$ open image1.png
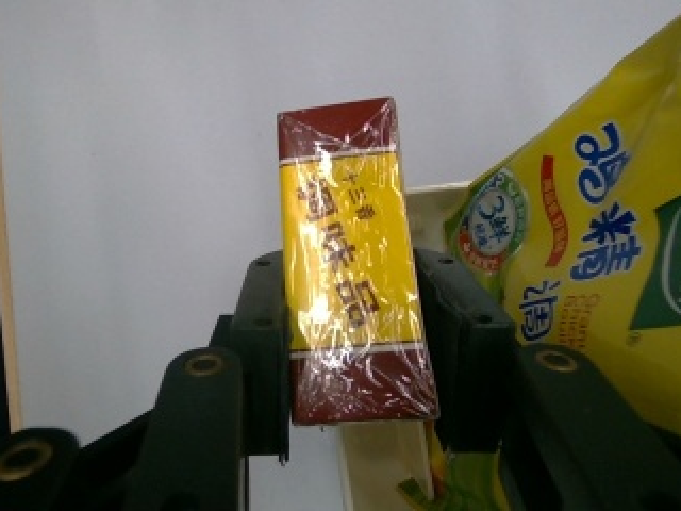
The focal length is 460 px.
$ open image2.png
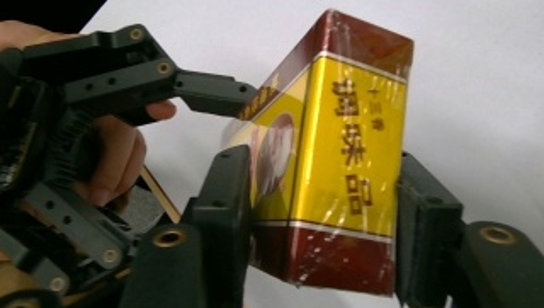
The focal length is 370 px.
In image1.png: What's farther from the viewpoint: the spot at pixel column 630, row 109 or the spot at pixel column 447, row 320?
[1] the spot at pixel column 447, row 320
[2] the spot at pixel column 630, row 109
[2] the spot at pixel column 630, row 109

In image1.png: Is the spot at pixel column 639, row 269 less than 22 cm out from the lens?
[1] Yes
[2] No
[1] Yes

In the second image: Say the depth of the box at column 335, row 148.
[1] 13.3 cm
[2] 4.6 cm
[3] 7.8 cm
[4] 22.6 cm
[3] 7.8 cm

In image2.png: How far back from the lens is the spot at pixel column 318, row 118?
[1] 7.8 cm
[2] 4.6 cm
[1] 7.8 cm

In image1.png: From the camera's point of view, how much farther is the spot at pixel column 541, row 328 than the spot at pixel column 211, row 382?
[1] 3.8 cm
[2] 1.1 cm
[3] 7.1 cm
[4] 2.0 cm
[3] 7.1 cm

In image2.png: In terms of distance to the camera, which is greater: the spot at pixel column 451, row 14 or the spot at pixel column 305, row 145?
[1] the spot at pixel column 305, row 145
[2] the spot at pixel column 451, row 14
[2] the spot at pixel column 451, row 14

